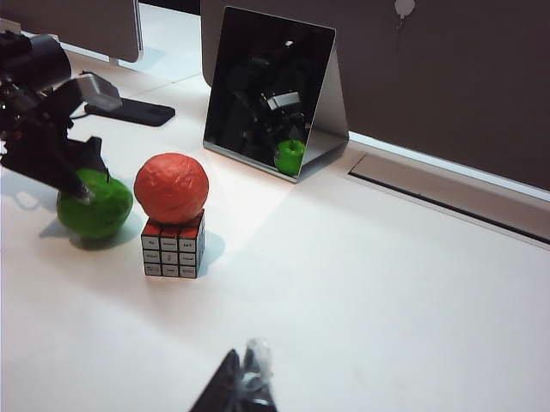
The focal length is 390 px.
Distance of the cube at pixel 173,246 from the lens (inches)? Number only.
16.2
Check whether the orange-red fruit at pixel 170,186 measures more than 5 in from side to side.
nope
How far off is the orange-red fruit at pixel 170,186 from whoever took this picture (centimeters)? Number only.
38.5
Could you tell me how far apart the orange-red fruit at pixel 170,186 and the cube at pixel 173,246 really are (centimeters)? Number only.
6.8
